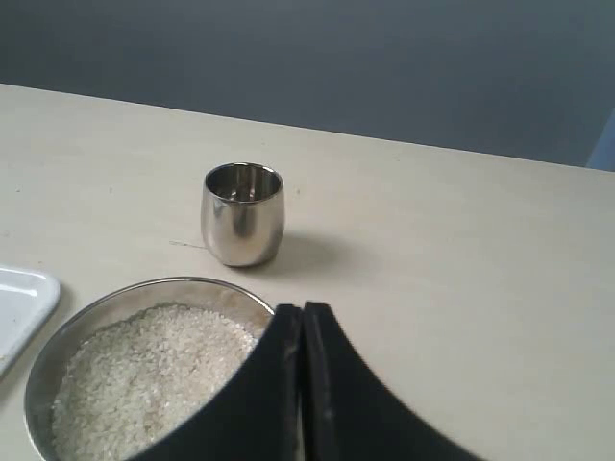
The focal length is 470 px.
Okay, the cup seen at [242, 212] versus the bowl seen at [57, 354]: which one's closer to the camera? bowl
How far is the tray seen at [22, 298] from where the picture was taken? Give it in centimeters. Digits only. 36.9
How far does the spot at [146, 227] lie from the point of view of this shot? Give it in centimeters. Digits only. 46.2
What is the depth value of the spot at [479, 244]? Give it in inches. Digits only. 19.2
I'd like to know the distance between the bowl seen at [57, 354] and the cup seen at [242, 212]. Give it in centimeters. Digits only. 16.3
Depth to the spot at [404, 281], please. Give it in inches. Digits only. 16.8
